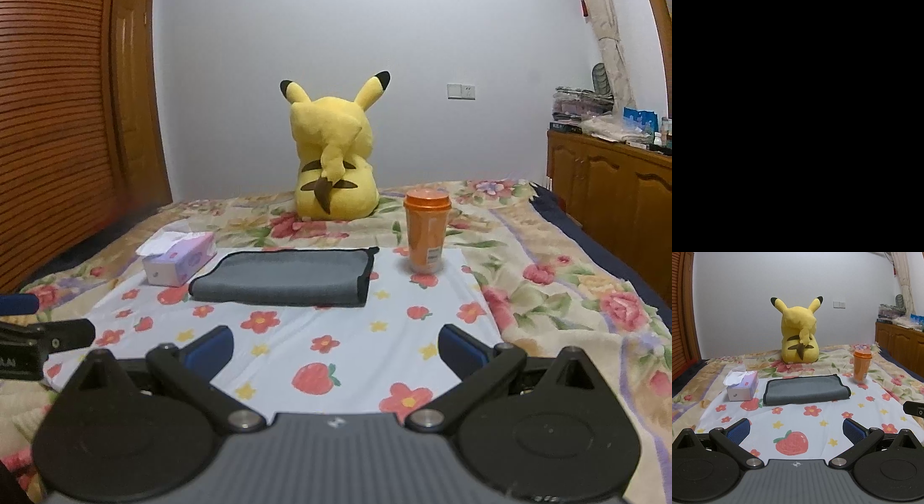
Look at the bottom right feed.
Between the yellow plush toy at x=799, y=335 and the spot at pixel x=722, y=325, the lens is nearest to the yellow plush toy at x=799, y=335.
Comparing how far the strawberry-print sheet at x=815, y=422 and the tissue box at x=743, y=386 are from the camera, the nearer is the strawberry-print sheet.
Of the grey towel at x=806, y=390 and the spot at pixel x=899, y=313, the camera is closer to the grey towel at x=806, y=390.
How much farther the spot at pixel x=831, y=309 is than the spot at pixel x=864, y=404 from the camera: 1.257 meters.
The orange cup at x=862, y=365 lies at roughly 0.546 meters from the camera.
The camera depth at the spot at pixel x=779, y=418 is 0.401 meters.
